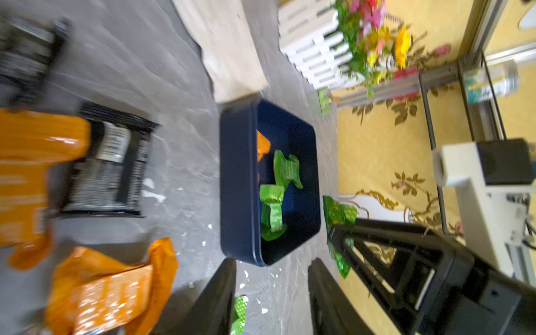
depth at the green packet @ 285,166	33.0 centimeters
the black packet @ 107,175 L/R of the fingertips	left
left or right from the gripper to the green packet @ 285,166	right
Camera frame vertical offset sign from the gripper axis for the black packet @ 107,175	up
